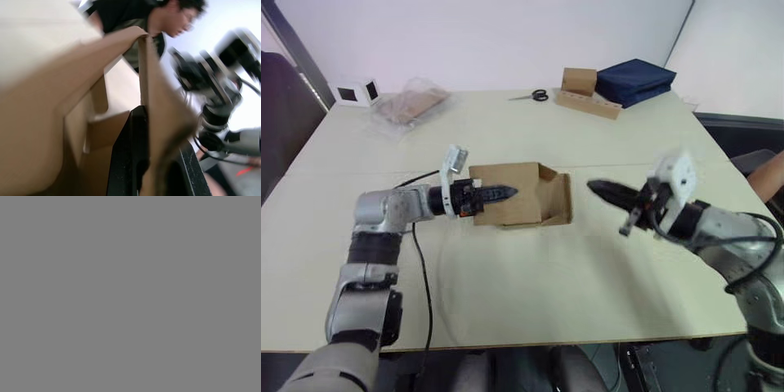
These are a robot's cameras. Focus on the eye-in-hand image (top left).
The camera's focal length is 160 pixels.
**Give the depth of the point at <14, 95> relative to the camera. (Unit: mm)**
Looks like 108 mm.

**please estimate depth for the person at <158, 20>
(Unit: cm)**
Roughly 93.7 cm.

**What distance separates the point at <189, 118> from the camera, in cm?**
Around 6.7 cm.

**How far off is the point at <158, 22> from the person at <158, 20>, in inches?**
About 0.4 in.

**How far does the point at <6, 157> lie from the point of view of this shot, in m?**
That's 0.089 m.

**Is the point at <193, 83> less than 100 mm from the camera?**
No

